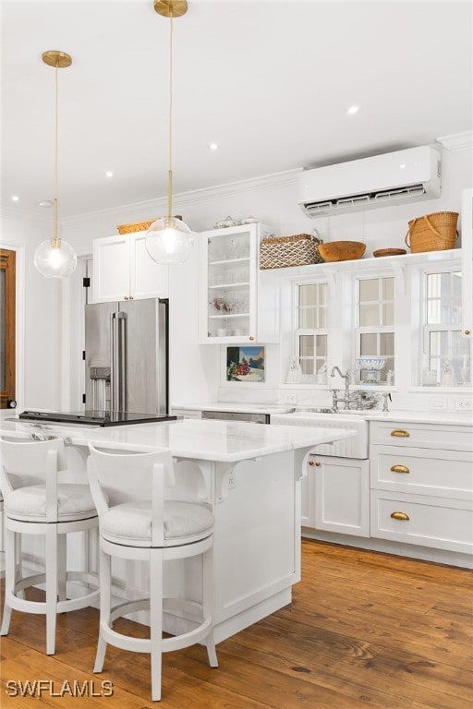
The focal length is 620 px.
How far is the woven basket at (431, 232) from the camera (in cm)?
410.2
